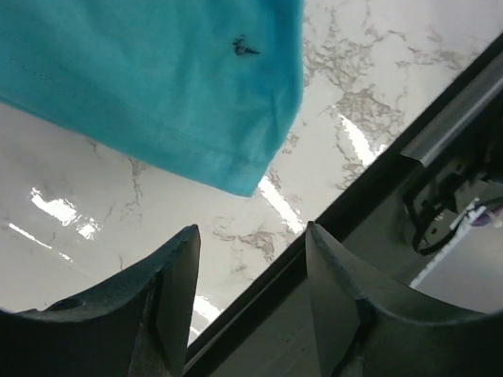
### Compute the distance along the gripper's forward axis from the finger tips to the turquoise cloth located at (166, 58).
~57 mm.

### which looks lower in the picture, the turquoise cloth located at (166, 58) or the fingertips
The fingertips.

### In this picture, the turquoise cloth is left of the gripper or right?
Left.

